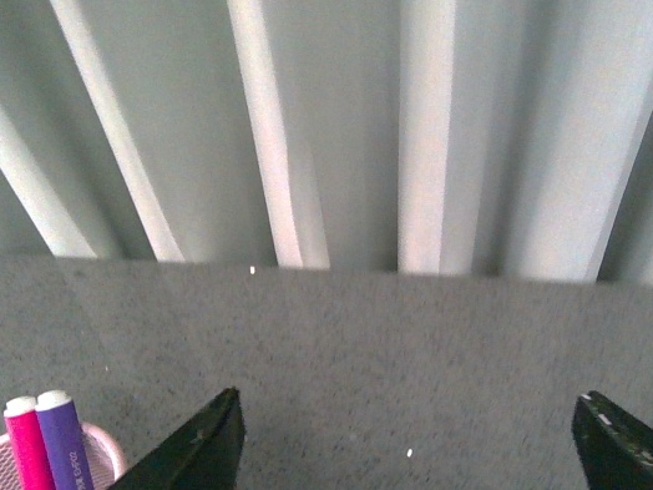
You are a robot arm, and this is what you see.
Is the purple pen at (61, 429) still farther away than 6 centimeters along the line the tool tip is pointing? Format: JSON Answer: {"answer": true}
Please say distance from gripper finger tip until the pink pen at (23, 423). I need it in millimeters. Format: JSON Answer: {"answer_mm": 243}
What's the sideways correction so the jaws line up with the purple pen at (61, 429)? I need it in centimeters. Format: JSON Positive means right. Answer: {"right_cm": -16.6}
